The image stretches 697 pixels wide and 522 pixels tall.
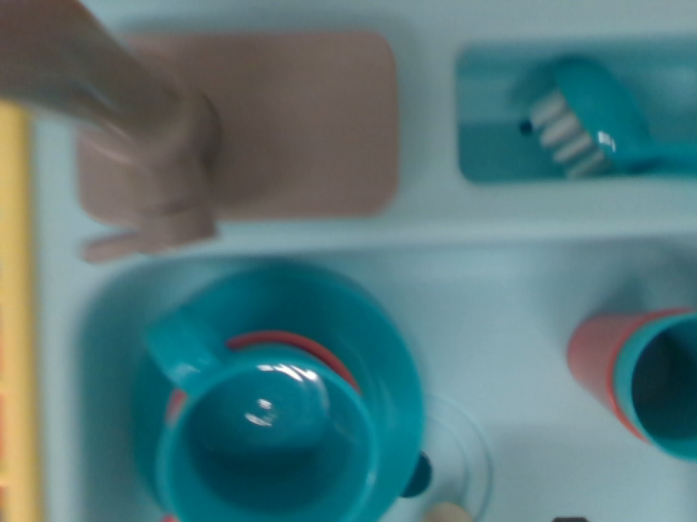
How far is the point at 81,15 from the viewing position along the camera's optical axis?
112mm

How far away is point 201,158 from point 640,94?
15.7cm

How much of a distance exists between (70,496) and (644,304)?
199 mm

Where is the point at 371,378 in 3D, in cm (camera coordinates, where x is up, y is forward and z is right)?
(-4.0, 28.5, 0.8)

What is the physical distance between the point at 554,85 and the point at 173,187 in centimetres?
13.4

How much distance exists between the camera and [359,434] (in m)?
0.240

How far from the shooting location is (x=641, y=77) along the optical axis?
10.81 inches

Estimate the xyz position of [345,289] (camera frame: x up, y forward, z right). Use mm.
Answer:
(-10, 285, -1)

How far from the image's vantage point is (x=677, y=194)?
9.24 inches

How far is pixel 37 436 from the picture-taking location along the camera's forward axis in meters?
0.223

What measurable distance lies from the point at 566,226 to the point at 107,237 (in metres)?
0.125

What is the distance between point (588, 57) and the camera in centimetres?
25.5

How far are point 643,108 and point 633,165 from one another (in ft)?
0.151

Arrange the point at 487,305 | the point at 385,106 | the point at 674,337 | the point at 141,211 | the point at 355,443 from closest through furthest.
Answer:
the point at 141,211 < the point at 385,106 < the point at 355,443 < the point at 674,337 < the point at 487,305

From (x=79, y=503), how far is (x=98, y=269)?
0.065 m

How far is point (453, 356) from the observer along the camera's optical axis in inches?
11.71

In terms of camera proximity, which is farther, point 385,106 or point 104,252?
point 385,106

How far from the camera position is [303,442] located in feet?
0.881

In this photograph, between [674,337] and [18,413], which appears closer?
[18,413]

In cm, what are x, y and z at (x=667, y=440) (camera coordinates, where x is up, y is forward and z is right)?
(-5.2, 24.5, 9.2)

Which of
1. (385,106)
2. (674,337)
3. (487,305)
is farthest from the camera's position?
(487,305)

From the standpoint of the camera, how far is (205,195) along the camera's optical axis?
0.605 feet

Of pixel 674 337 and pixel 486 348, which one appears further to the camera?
pixel 486 348
